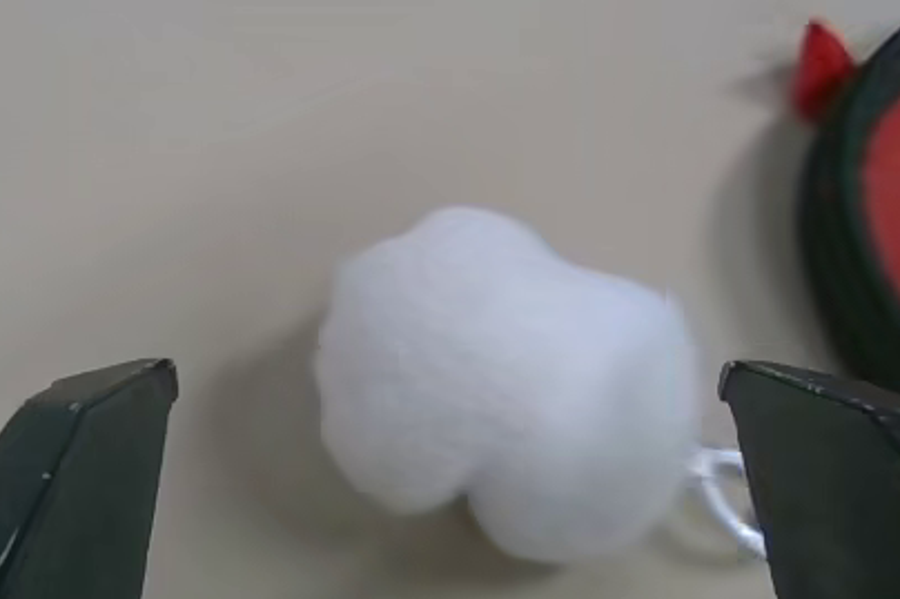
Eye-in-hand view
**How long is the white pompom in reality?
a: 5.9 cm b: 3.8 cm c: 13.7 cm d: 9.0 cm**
a

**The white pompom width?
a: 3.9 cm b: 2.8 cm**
a

